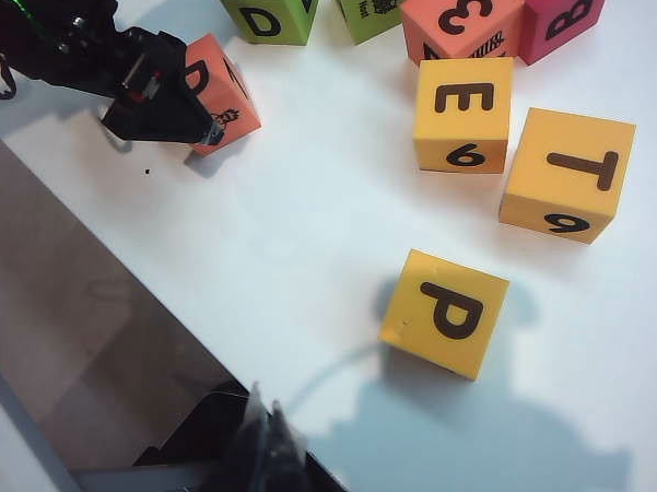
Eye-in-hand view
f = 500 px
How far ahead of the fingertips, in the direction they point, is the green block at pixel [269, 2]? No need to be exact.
12 in
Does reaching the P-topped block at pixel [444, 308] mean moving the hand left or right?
Right
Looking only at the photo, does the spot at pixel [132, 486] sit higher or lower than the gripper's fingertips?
Lower
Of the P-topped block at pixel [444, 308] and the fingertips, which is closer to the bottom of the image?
The fingertips
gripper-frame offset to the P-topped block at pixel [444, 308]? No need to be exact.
3 in to the right; 3 in down; 5 in forward
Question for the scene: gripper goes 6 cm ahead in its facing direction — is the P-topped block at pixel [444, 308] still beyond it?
Yes
